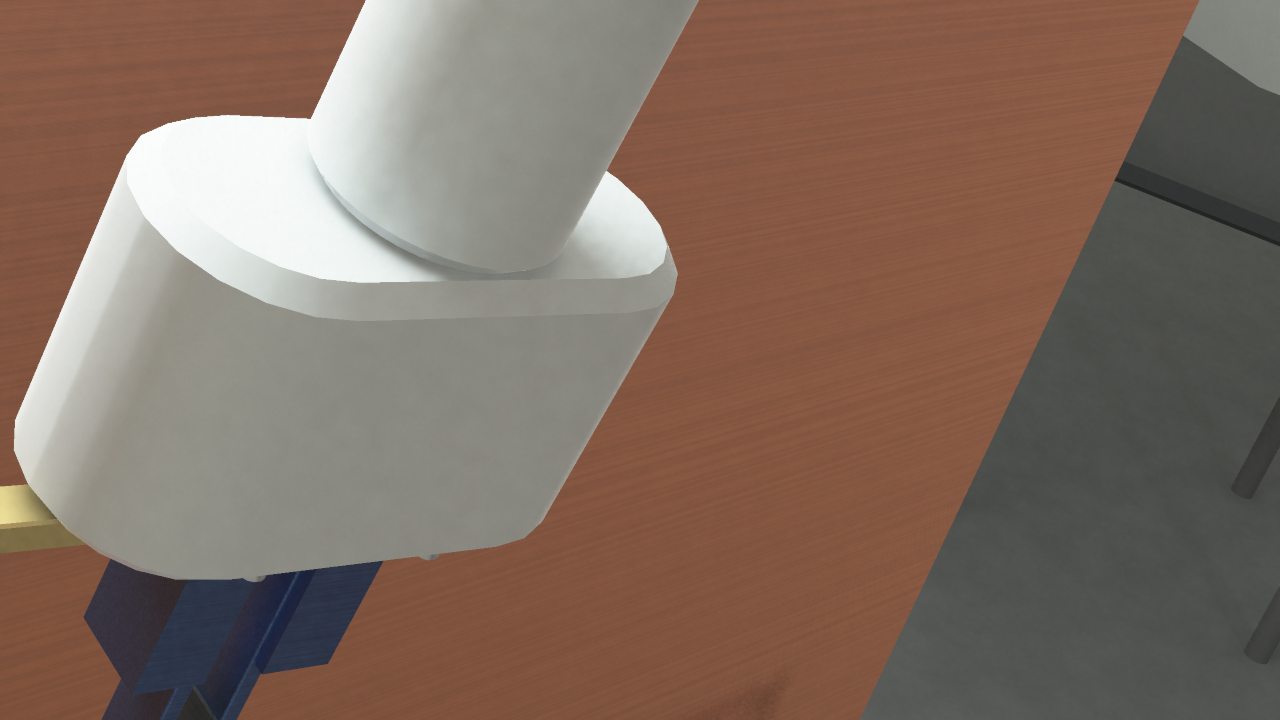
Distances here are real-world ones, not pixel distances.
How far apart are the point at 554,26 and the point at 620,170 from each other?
11.62 inches

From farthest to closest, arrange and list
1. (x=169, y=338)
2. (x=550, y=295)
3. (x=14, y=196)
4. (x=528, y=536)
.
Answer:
(x=528, y=536) → (x=14, y=196) → (x=550, y=295) → (x=169, y=338)

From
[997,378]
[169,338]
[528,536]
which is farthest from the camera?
[997,378]

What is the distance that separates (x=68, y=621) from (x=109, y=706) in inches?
5.83

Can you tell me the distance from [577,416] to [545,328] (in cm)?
2.6

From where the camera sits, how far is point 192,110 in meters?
0.48

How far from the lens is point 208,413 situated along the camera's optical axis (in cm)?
32.4

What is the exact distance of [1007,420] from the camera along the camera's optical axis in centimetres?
279.4

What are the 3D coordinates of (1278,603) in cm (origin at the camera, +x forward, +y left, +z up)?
(245.7, -65.9, -25.1)

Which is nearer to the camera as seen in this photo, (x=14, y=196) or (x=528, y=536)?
(x=14, y=196)

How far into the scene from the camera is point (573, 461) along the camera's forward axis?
1.259 feet

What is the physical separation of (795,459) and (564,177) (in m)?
0.46

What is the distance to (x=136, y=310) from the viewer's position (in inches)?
12.66

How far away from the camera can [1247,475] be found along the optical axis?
2.81m

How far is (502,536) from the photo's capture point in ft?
1.25

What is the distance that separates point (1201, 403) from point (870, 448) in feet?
7.55

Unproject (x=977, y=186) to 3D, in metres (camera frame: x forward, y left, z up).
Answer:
(0.767, -0.109, 0.056)

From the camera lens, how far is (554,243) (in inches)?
13.43

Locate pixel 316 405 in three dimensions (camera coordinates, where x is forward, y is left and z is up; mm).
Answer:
(329, 45, -6)

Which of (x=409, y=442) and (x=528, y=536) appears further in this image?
(x=528, y=536)

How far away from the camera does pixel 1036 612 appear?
2.42 metres

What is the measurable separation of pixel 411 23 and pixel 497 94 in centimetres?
1.5

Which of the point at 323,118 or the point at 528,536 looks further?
the point at 528,536
